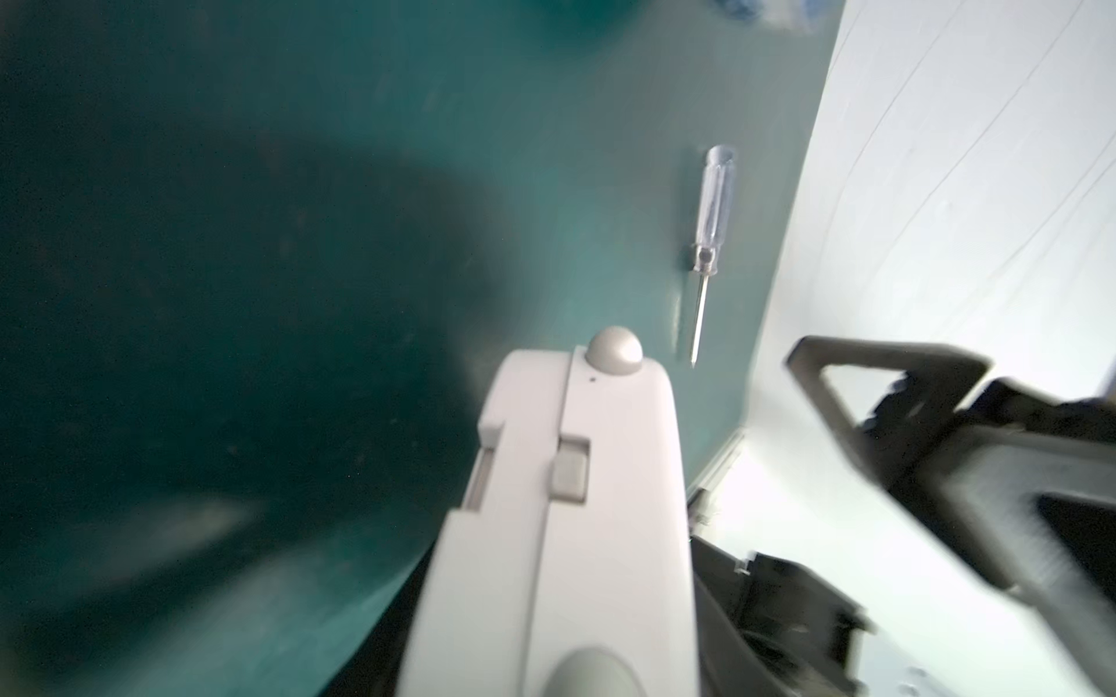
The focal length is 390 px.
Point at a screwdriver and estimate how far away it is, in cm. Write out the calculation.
Position in the image: (718, 175)
Edge pixels: (693, 366), (722, 144)
Apparent size = sqrt((722 - 693)^2 + (366 - 144)^2) = 224 px
True size ≈ 15.0 cm
Depth = focal length * true size / apparent size = 390 * 15.0 / 224 = 26.1 cm
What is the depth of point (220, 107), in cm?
6.6
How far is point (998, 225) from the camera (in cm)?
43.8
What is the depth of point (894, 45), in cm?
47.0
